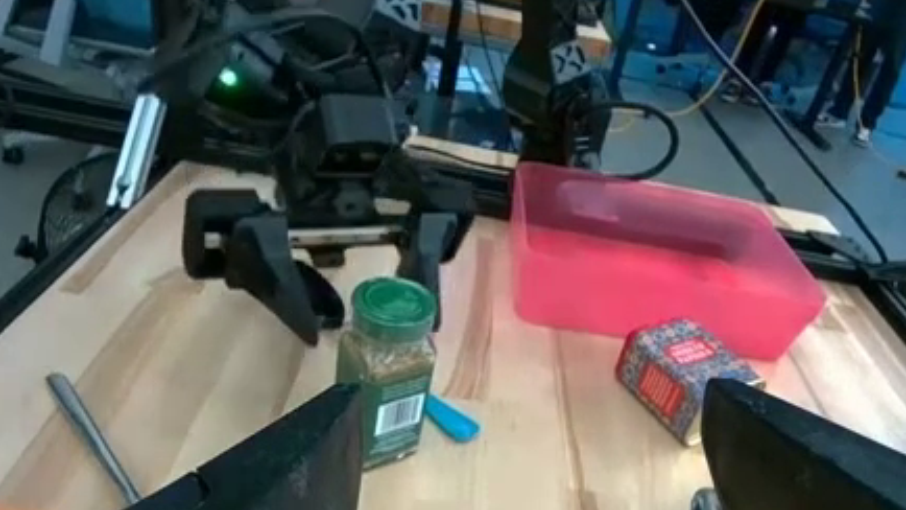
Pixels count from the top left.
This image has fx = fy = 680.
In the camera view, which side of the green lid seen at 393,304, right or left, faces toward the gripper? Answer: Right.
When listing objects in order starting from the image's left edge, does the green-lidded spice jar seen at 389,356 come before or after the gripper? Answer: Before.
